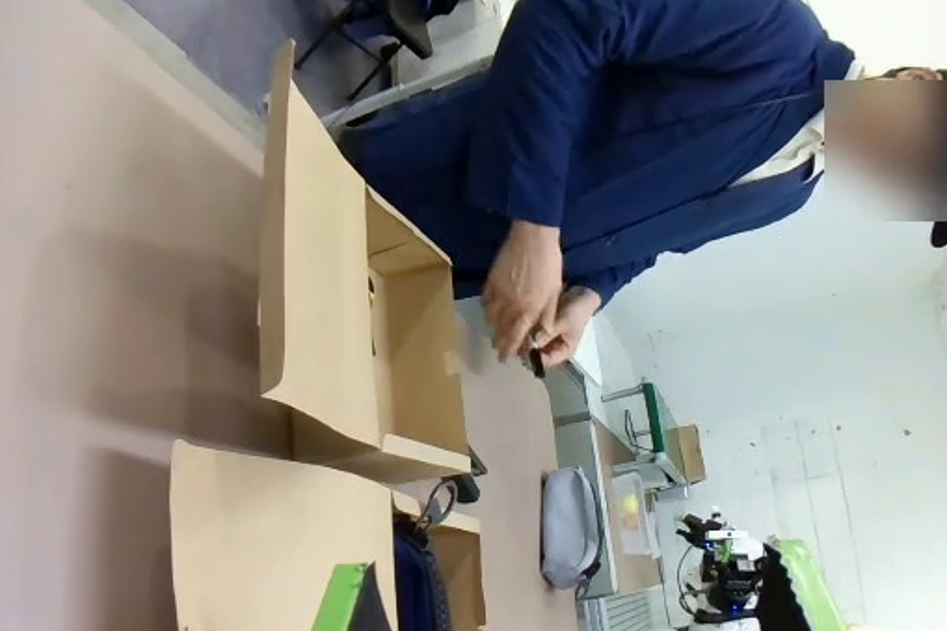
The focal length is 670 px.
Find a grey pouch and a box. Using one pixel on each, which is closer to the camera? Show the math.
Grey pouch: pixel (573, 525), depth ≈ 116.6 cm
Box: pixel (360, 347), depth ≈ 50.3 cm
Compare the depths: 50.3 < 116.6
Answer: box
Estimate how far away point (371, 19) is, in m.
2.134
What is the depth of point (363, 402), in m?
0.497
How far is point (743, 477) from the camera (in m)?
3.615
